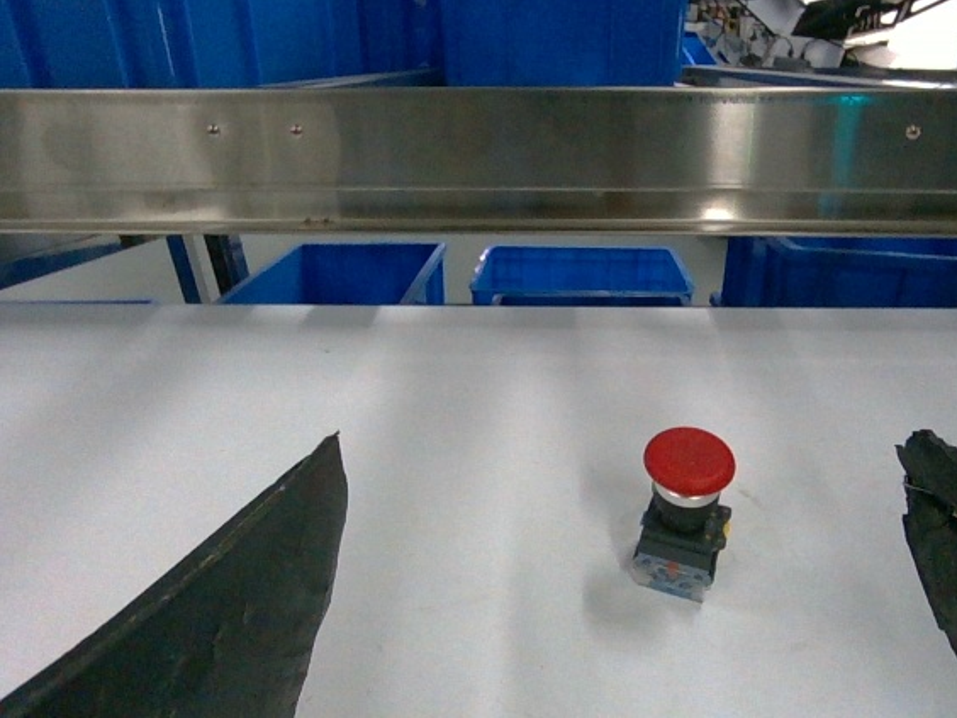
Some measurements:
With respect to the gripper tips, the lateral displacement of the red button near column 684, row 513 is 0.046 m right.
In the wrist camera frame, the gripper points at the red button near column 684, row 513 by going down.
Moving straight along its axis, the tool tip reaches the level of the red button near column 684, row 513 after 0.132 m.
